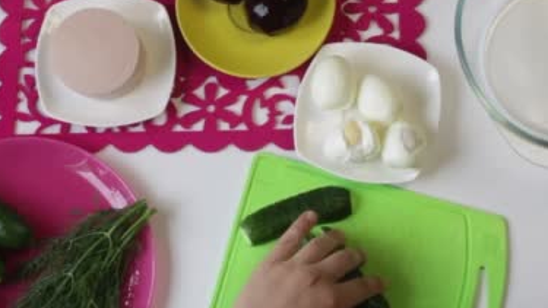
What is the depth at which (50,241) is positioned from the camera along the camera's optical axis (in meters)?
0.89

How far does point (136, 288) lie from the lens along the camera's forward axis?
884 millimetres

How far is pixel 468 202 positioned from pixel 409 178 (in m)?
0.09

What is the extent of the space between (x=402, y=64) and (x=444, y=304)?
34 cm

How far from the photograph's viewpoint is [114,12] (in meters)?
0.91

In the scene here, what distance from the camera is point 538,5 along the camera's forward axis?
3.06 ft

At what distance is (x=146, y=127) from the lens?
0.94 meters

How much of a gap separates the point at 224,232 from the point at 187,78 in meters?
0.24

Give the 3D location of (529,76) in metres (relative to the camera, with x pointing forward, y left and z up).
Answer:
(0.91, -0.36, 0.11)

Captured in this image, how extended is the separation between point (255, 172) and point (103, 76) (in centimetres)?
25

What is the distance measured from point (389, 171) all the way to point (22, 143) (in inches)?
20.5

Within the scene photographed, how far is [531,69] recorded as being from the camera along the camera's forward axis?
3.00ft

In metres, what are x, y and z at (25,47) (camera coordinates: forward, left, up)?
(0.97, 0.37, 0.16)

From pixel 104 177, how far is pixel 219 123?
0.60 ft

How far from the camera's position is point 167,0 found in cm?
97

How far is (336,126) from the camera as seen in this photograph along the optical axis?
901mm

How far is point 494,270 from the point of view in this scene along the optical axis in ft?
2.86

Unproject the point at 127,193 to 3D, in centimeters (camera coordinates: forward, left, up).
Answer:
(90, 21, -6)
